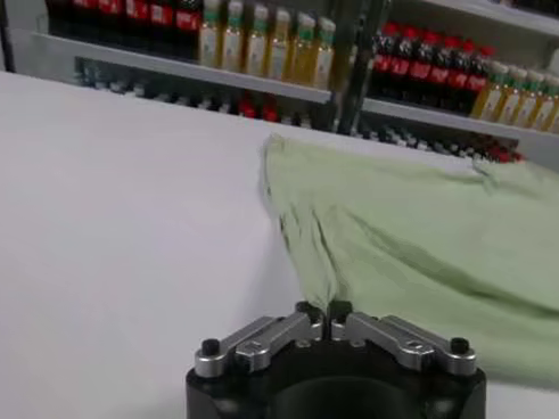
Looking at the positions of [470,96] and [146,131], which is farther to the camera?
[470,96]

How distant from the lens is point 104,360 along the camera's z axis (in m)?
0.18

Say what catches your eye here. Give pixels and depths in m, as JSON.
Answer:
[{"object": "fabric", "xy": [483, 251], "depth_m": 0.333}]

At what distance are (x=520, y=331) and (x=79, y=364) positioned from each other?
0.907ft

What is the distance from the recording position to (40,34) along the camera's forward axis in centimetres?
111.9

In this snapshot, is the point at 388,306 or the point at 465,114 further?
the point at 465,114

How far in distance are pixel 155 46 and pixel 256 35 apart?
0.31m

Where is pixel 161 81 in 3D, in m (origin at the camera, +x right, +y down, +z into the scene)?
(-0.432, -0.468, 1.404)

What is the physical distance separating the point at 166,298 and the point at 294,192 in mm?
183

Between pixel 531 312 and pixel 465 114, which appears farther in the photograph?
pixel 465 114

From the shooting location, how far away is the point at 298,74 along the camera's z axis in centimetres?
122.7

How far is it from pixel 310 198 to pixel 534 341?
0.22 meters

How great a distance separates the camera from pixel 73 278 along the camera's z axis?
22.6 centimetres

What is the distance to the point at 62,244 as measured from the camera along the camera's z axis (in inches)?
9.86

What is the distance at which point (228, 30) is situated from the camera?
1149 millimetres

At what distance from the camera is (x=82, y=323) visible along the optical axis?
0.20 meters

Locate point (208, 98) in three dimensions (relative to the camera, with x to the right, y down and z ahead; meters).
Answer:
(-0.258, -0.408, 1.406)

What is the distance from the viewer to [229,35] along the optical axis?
1156 millimetres
